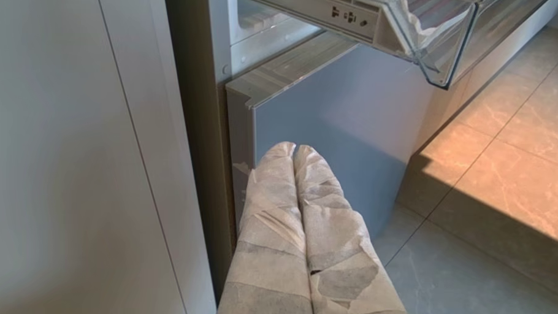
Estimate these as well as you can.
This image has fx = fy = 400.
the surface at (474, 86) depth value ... 1693 millimeters
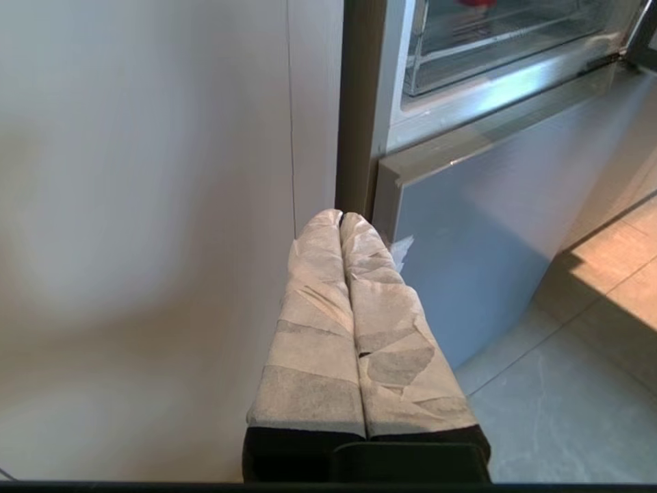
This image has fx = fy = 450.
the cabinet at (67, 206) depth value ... 397 millimeters
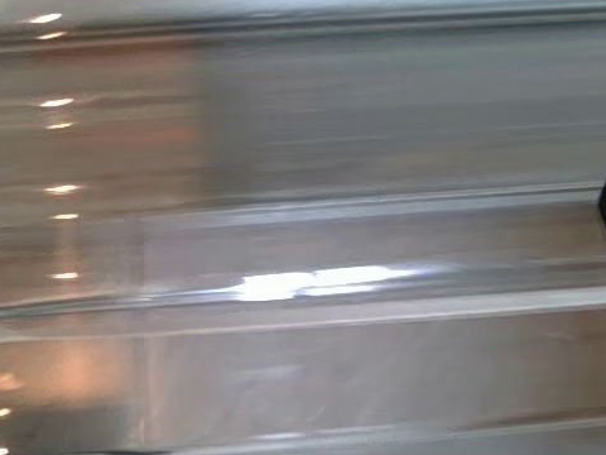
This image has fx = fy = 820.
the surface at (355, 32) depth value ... 288 millimeters
